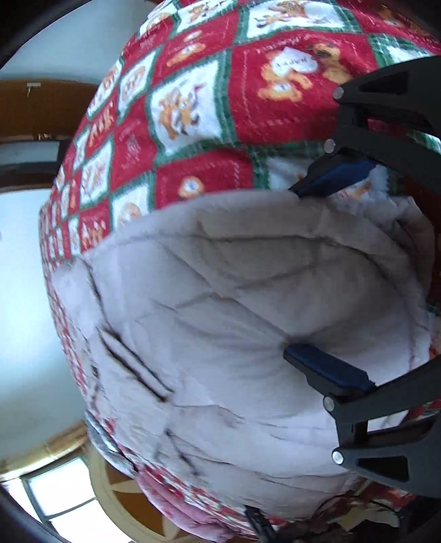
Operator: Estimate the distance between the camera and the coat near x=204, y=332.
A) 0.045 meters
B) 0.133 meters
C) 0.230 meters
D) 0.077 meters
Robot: B
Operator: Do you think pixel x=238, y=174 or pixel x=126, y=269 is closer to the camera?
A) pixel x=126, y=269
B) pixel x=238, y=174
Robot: B
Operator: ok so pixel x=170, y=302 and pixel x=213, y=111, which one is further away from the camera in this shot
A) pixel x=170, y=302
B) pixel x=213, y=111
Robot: A
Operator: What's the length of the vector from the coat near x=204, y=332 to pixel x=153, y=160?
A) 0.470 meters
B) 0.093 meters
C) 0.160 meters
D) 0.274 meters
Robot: C
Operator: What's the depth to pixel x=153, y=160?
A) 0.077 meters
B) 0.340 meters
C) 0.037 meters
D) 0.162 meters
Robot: D
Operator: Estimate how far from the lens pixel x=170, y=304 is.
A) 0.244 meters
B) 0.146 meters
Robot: B
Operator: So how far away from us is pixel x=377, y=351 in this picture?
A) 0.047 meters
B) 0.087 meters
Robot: B
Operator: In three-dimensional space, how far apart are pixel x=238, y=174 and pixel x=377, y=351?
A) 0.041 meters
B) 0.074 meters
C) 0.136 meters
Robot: C
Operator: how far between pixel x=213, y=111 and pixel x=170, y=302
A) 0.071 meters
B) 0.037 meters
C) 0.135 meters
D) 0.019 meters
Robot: C
